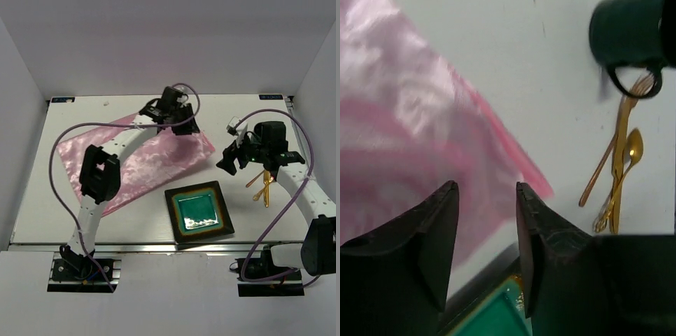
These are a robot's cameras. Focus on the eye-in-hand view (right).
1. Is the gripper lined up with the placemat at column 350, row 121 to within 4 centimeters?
no
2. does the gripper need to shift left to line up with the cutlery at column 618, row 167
no
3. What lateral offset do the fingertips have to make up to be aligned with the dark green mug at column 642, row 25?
14.9 centimeters right
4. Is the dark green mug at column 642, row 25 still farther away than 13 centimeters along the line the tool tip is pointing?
yes
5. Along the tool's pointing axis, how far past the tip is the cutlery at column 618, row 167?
17.9 centimeters
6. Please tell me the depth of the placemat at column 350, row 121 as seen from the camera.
22.1 centimeters
